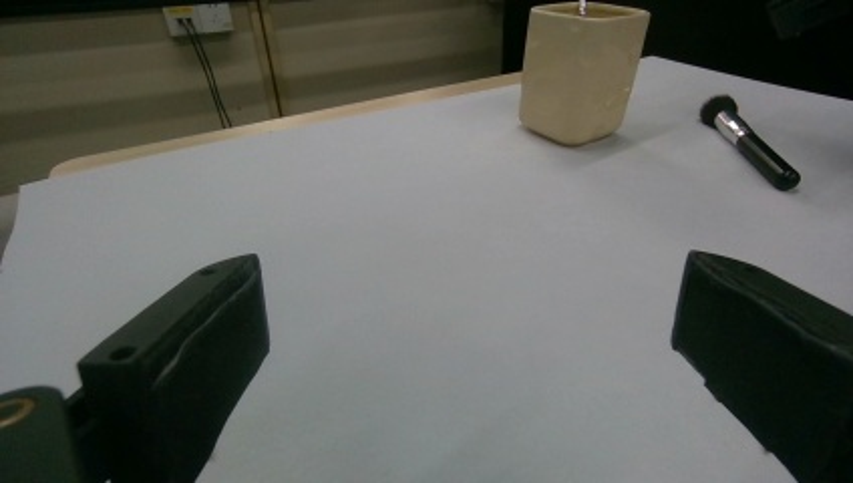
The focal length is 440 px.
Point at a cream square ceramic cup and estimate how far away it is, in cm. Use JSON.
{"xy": [584, 49], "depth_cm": 34.3}
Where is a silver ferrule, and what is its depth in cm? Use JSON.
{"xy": [733, 127], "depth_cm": 40.0}
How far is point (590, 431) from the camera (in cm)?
17.5
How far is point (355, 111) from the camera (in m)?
0.531
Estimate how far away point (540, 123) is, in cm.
40.3
